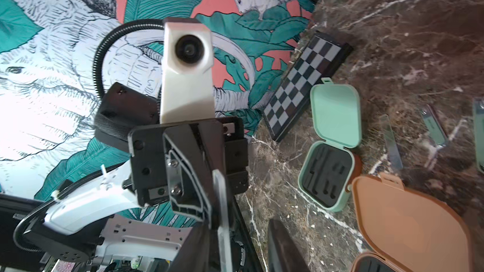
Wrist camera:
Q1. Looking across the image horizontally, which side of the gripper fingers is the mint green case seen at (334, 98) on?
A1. right

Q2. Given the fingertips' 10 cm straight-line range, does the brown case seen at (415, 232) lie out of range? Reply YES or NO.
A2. YES

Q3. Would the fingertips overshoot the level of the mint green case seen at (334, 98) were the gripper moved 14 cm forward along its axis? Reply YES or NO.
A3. NO

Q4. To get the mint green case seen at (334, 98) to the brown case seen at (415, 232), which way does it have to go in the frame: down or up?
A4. down

